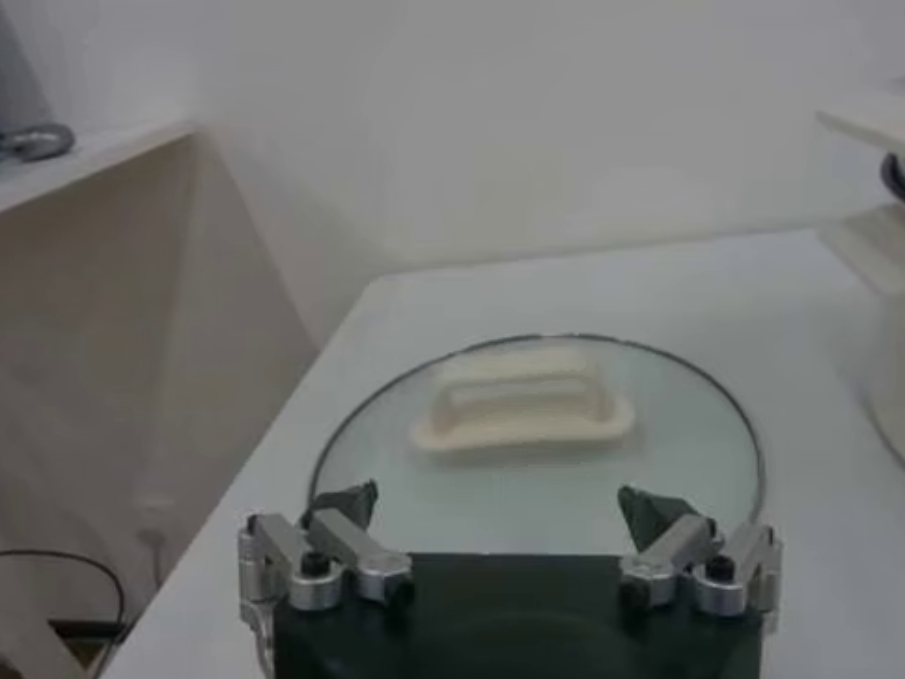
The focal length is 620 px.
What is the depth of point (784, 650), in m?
0.265
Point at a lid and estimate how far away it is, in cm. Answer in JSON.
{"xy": [501, 443], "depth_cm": 36.7}
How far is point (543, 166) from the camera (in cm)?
63.6
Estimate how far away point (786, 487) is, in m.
0.336
